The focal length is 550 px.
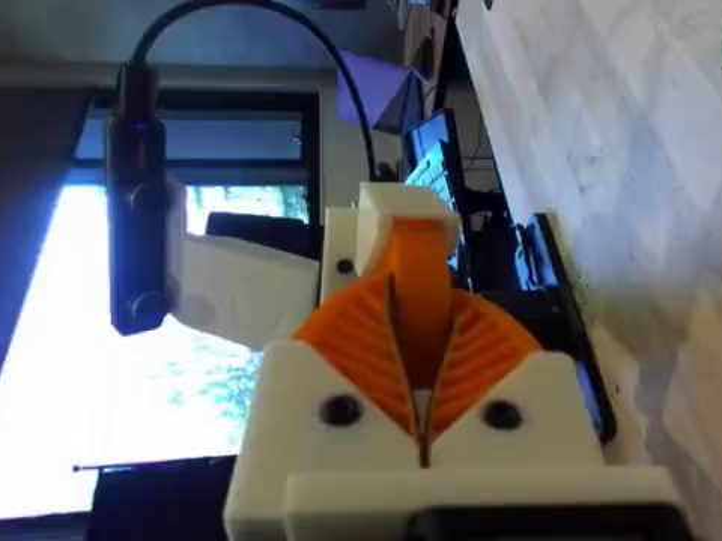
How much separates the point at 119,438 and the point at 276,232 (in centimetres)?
277.8

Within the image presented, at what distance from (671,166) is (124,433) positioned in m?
2.94

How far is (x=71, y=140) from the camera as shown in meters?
3.64

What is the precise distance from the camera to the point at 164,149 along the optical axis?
12.24 inches

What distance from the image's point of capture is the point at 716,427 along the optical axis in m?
0.26

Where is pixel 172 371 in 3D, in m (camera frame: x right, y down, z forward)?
(-0.969, 0.526, 2.966)

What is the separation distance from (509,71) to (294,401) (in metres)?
0.53

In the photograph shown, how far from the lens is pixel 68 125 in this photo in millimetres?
3697

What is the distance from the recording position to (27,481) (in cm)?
262.2

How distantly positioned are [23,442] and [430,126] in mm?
2676

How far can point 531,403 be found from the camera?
0.440 ft

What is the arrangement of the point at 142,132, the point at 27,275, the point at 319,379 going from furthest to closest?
the point at 27,275, the point at 142,132, the point at 319,379

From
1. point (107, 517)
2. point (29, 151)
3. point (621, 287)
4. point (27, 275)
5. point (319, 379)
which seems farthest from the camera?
point (29, 151)

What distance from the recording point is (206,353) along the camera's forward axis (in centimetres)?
304.1

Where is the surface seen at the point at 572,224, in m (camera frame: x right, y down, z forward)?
(0.167, -0.036, 0.422)

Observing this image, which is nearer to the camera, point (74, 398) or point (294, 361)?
point (294, 361)

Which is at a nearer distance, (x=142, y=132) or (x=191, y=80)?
(x=142, y=132)

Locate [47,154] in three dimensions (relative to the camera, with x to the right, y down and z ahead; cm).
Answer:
(-191.2, -71.8, 356.2)

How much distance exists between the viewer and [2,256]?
10.376 feet

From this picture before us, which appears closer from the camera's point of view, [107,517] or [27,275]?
[107,517]

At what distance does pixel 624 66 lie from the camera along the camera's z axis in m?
0.34

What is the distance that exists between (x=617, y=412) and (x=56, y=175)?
3777 mm

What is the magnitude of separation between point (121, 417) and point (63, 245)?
107.9 centimetres
